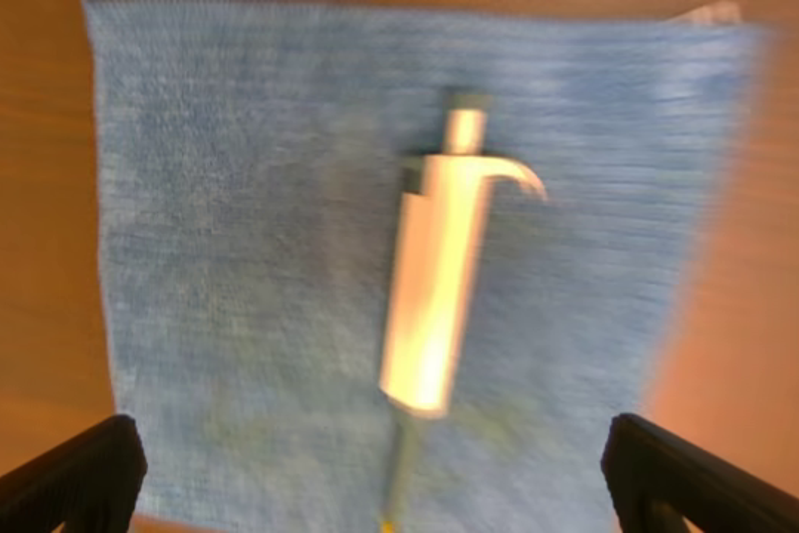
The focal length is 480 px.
Can you tell how far the cloth at (224,222) is from the camera? Reply in plain English. Along the camera's viewing axis, the cloth at (224,222) is 23.4 cm out.
sideways move needed to align with the pipette at (431,296)? Reply in plain English. The arm's lateral step to align the jaws with the pipette at (431,296) is 2.3 cm to the right.
Which way must you shift to be aligned with the cloth at (224,222): left or right? Reply in plain English. The side of the gripper that the cloth at (224,222) is on is the left.
